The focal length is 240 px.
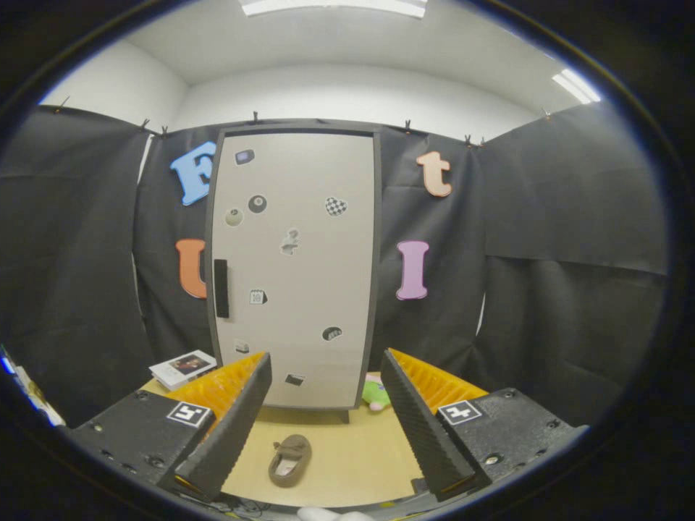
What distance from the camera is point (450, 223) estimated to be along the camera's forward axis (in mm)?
1221

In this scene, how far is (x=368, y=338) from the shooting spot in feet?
1.77

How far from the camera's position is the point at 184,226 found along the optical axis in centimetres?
99.2

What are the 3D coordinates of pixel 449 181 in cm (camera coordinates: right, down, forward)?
(59.4, -52.1, 120.9)

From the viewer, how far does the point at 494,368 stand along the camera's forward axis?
955mm

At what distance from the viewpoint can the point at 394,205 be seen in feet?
4.00

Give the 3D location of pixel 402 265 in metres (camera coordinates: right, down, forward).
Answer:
(0.295, 0.031, 1.251)

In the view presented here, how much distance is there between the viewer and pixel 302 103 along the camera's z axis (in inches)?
46.79

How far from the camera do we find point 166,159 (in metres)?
0.95

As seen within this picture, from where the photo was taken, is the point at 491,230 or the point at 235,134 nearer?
the point at 235,134

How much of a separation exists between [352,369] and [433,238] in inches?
37.63

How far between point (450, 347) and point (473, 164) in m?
1.20

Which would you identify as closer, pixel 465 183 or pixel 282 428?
pixel 282 428

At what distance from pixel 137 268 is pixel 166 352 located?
615 mm

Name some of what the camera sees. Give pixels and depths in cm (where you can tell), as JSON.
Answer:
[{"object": "table", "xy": [357, 463]}, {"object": "brown slipper", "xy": [289, 459]}, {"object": "shoe cabinet", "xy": [295, 268], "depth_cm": 50.5}]

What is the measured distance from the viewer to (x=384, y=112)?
122.2cm

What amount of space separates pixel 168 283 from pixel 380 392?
1.20 m
